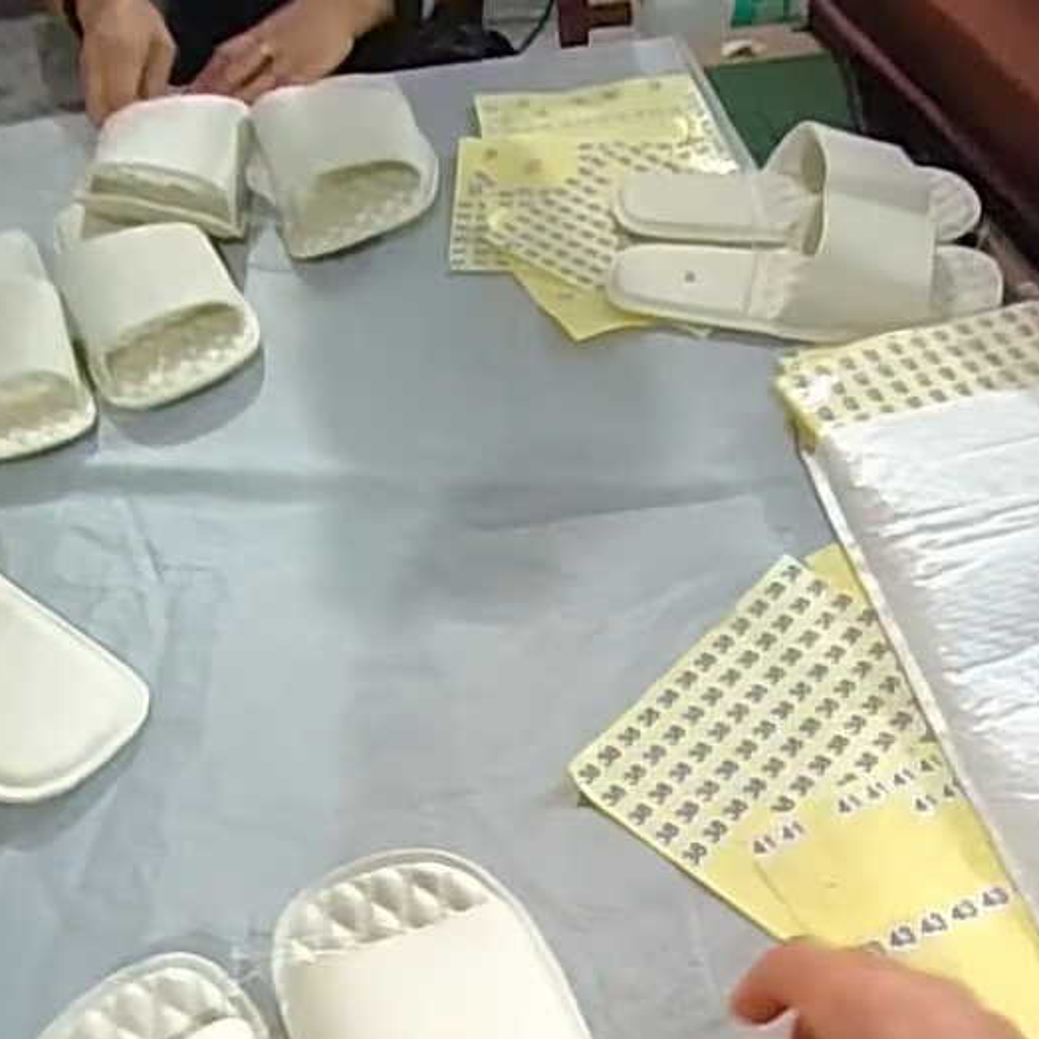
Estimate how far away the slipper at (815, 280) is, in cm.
68.2
